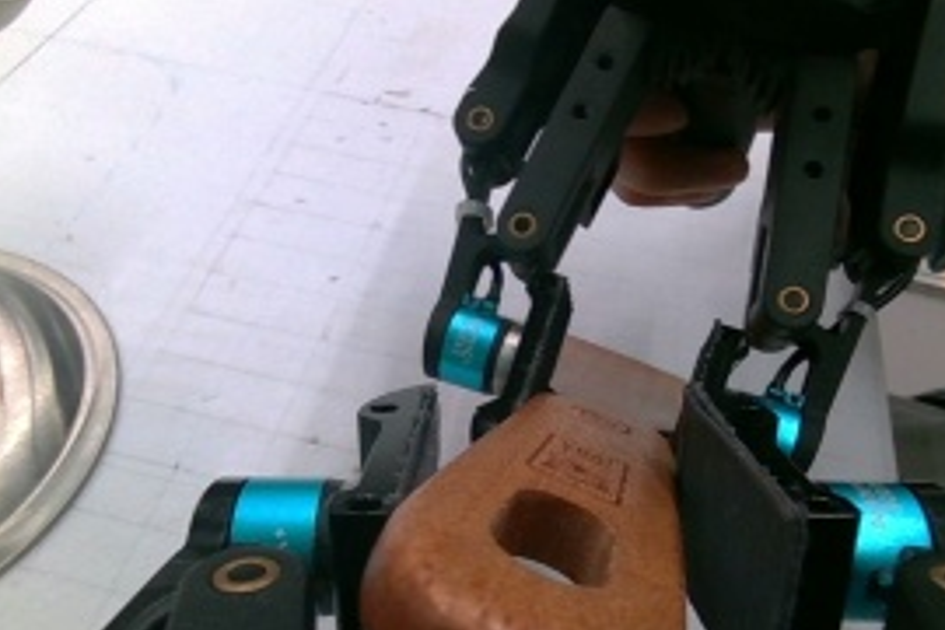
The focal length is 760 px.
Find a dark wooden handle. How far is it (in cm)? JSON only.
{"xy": [526, 614], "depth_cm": 6.1}
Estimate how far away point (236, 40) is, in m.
0.36
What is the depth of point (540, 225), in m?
0.13
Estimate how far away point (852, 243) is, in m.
0.14
